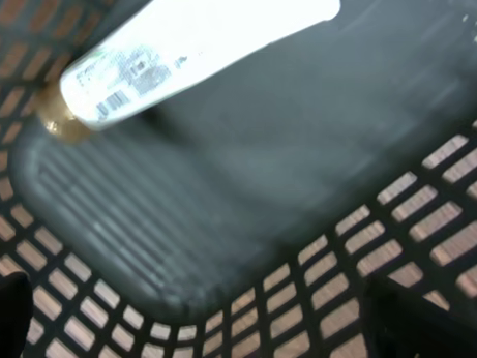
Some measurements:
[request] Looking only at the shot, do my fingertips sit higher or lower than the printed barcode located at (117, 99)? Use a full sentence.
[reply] In the shot, the fingertips appear lower than the printed barcode located at (117, 99).
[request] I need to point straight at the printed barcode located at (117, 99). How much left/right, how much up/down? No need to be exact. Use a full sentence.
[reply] The sideways and vertical offset from the gripper's axis to the printed barcode located at (117, 99) is 49 millimeters to the left and 16 millimeters up.
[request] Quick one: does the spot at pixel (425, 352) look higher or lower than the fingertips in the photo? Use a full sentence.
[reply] In the photo, the spot at pixel (425, 352) appears lower than the fingertips.
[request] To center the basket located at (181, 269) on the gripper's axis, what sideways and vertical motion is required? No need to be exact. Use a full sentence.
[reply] The alignment correction needed for the basket located at (181, 269) in the gripper's frame is 8 millimeters to the left and 142 millimeters down.
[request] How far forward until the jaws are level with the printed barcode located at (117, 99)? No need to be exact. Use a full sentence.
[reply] Along the gripper's pointing direction, the printed barcode located at (117, 99) lies ahead of the fingertips by 155 millimeters.
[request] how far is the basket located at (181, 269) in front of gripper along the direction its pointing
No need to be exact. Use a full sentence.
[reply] The along-axis distance from the fingertips to the basket located at (181, 269) works out to 165 millimeters.
